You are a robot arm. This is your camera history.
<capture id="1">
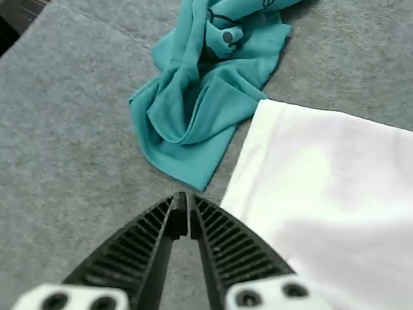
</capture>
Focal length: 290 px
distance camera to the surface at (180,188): 24.5 cm
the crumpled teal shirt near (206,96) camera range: 24.5 cm
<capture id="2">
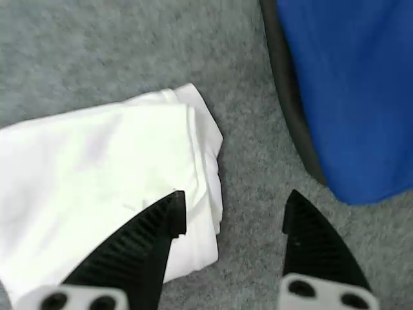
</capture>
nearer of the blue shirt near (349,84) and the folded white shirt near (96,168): the blue shirt
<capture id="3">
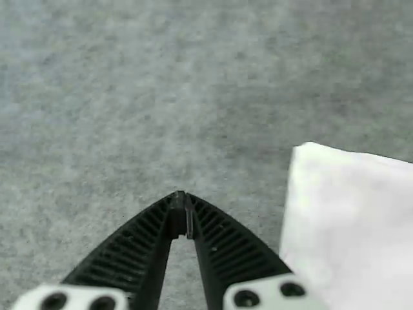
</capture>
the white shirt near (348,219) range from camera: 16.9 cm
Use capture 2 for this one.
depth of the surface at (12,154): 21.4 cm
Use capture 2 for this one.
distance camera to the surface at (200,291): 25.3 cm
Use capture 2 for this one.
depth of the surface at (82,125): 22.0 cm
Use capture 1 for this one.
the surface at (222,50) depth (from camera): 24.8 cm
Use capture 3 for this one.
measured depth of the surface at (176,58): 15.0 cm
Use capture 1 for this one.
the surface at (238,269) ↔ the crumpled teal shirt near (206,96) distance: 18.0 cm
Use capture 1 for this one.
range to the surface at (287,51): 27.7 cm
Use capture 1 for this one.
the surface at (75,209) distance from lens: 25.8 cm
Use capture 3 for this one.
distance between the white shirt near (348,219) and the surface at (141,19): 15.7 cm
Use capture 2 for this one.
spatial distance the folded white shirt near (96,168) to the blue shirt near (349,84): 18.9 cm
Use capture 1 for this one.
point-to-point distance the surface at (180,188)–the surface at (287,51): 16.3 cm
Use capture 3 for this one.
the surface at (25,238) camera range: 16.9 cm
